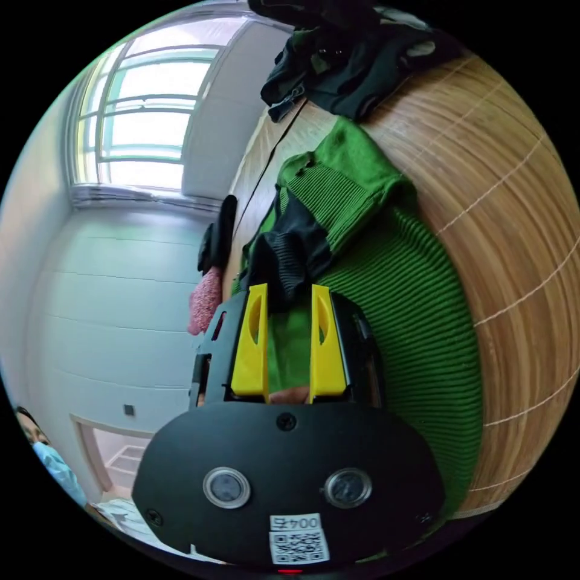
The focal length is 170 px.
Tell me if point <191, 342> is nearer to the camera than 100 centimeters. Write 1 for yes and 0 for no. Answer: 0
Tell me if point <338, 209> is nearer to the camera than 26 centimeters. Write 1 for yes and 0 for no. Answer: 1
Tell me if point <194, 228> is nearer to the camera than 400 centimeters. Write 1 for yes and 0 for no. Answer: 1
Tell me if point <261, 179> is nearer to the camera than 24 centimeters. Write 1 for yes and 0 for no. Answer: 0
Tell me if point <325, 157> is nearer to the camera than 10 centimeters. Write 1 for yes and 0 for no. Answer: 0
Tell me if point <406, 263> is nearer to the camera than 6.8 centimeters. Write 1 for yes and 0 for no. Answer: 0
